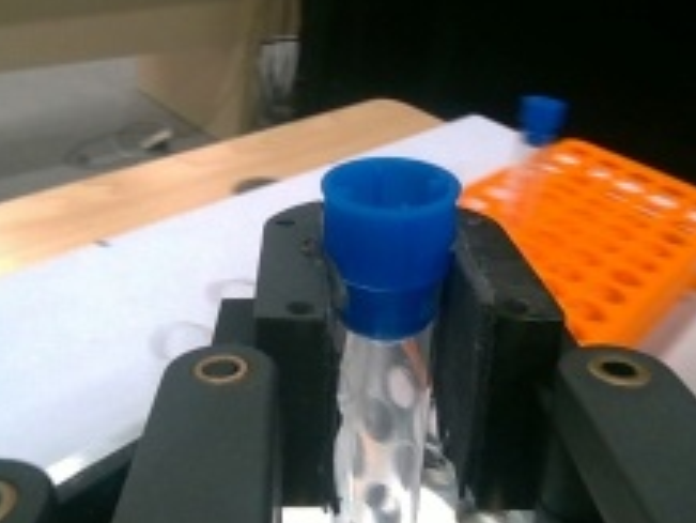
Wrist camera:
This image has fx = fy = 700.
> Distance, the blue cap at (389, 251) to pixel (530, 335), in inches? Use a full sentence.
The direct distance between the blue cap at (389, 251) and pixel (530, 335) works out to 0.8 in.
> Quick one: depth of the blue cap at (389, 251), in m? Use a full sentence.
From where the picture was taken, the blue cap at (389, 251) is about 0.090 m away.
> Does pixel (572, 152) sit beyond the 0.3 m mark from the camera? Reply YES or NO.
YES
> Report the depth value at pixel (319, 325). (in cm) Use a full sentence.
The camera is separated from pixel (319, 325) by 7.8 cm.
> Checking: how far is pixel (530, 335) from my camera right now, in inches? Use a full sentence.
From where the picture was taken, pixel (530, 335) is about 3.1 in away.
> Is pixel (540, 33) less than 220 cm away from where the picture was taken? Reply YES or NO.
YES
